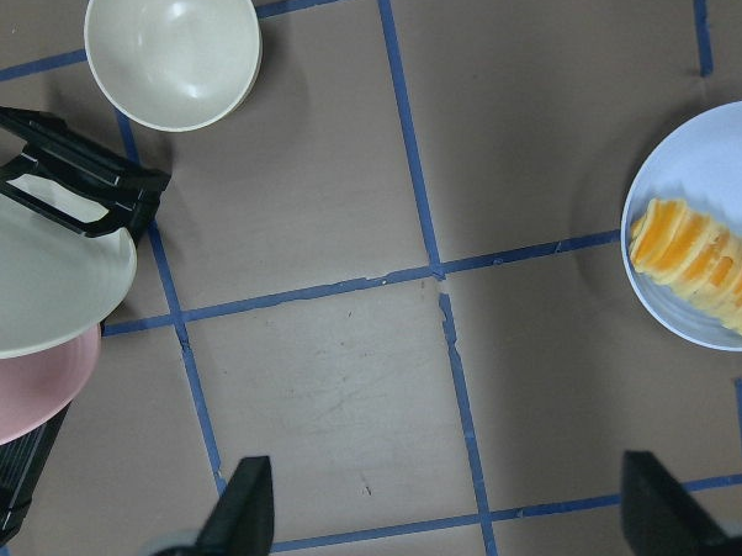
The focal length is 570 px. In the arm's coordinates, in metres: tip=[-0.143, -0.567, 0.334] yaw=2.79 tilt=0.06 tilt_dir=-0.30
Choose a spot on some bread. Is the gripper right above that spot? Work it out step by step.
Bread: at (727, 278)
Spot straight below the gripper: (437, 282)
Offset right in the image ≈ 0.222 m
Offset up in the image ≈ 0.009 m
Image right, in the arm's axes = (cos(yaw), sin(yaw)) = (cos(2.79), sin(2.79)) = (-0.939, 0.344)
Image up, in the arm's axes = (-sin(yaw), cos(yaw)) = (-0.344, -0.939)
Move = offset right * image right + offset up * image up = 0.222 * (-0.939, 0.344) + 0.009 * (-0.344, -0.939) = (-0.212, 0.068) m
New position = tip + move = (-0.143, -0.567) + (-0.212, 0.068) = (-0.355, -0.499) m
Distance to move = sqrt((-0.212)^2 + 0.068^2) = 0.223 m
Lined up (within 0.02 m)? 0.223 >= 0.02, so no
